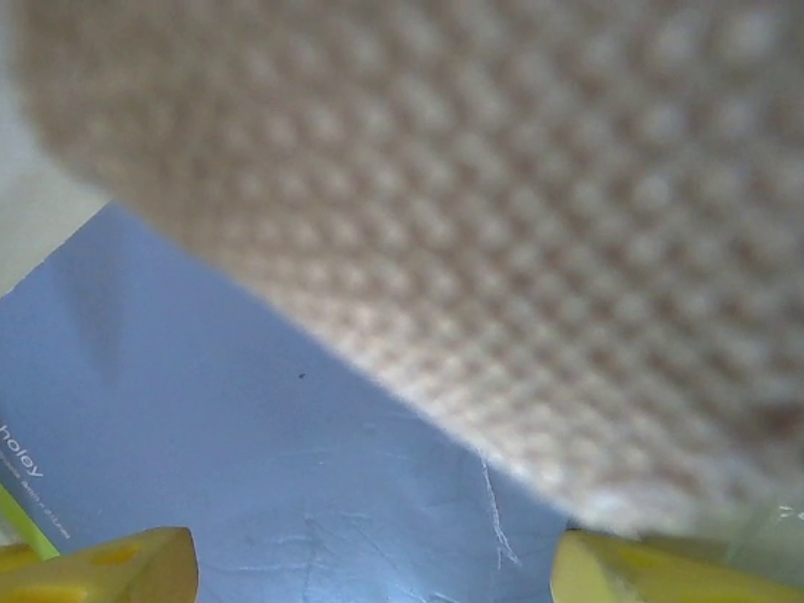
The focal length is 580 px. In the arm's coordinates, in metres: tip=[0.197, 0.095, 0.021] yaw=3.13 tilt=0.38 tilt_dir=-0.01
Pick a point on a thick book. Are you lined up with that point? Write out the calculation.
Thick book: pixel (129, 394)
Spot straight below the gripper: (401, 518)
Offset right in the image ≈ -0.057 m
Offset up in the image ≈ 0.013 m
Image right, in the arm's axes = (cos(yaw), sin(yaw)) = (cos(3.13), sin(3.13)) = (-1.000, 0.012)
Image up, in the arm's axes = (-sin(yaw), cos(yaw)) = (-0.012, -1.000)
Move = offset right × image right + offset up × image up = -0.057 × (-1.000, 0.012) + 0.013 × (-0.012, -1.000) = (0.057, -0.014) m
New position = tip + move = (0.197, 0.095) + (0.057, -0.014) = (0.254, 0.081) m
Length of the move = √(0.057² + (-0.014)²) = 0.059 m
Lined up (within 0.02 m)? 0.059 ≥ 0.02, so no
